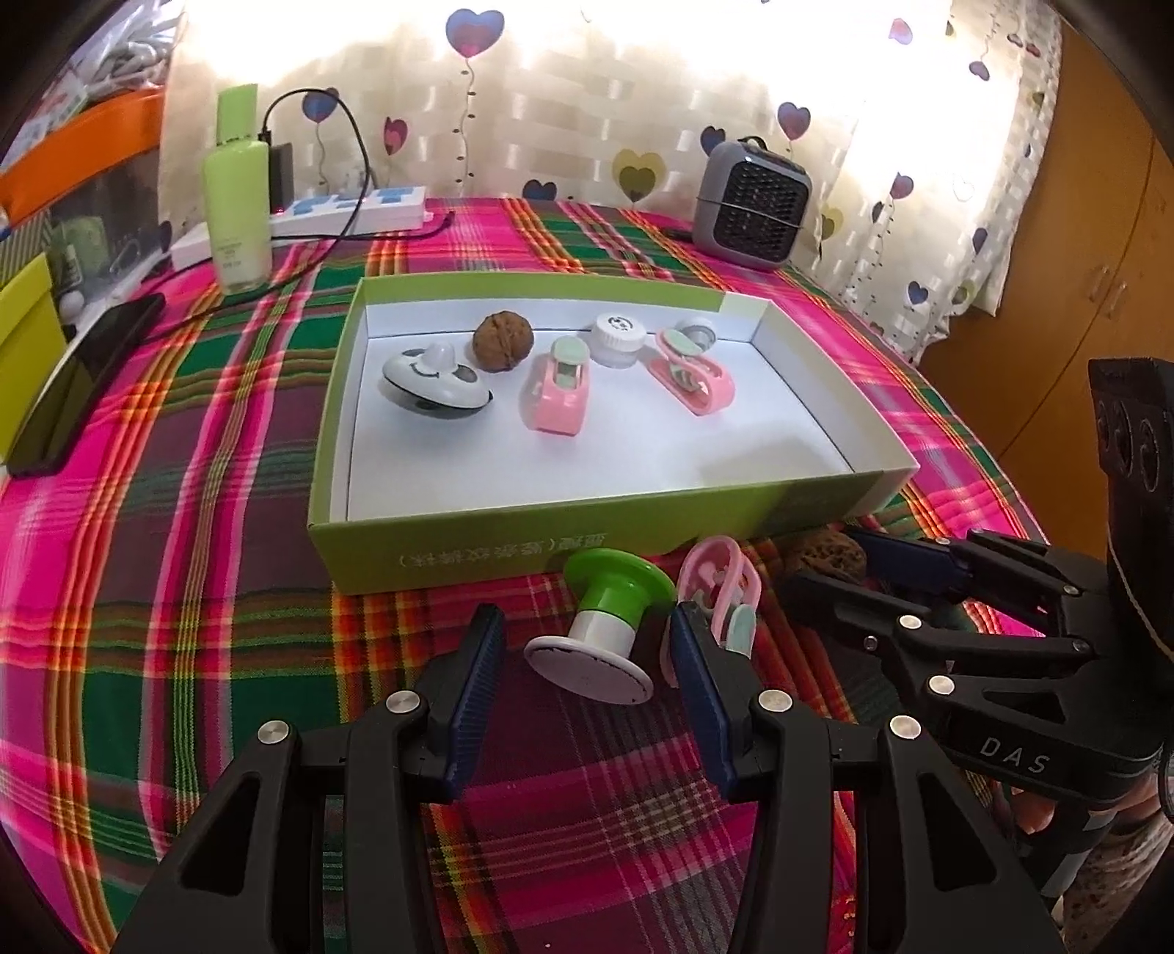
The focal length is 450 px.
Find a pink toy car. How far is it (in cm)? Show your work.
Pixel: (562, 397)
Edges: (541, 382), (587, 388)
Apparent size = √((587 − 541)² + (388 − 382)²) = 46 px
Real size ≈ 1.8 cm
Distance from the camera = focal length × real size ÷ apparent size = 450 × 1.8 ÷ 46 = 17.6 cm
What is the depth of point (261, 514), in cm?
13.0
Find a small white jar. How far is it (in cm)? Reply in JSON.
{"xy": [617, 338], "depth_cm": 20.7}
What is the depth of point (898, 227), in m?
0.616
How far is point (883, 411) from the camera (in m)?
0.272
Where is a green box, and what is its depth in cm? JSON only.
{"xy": [514, 536], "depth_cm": 11.9}
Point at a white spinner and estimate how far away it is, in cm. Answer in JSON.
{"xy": [434, 379], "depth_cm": 15.7}
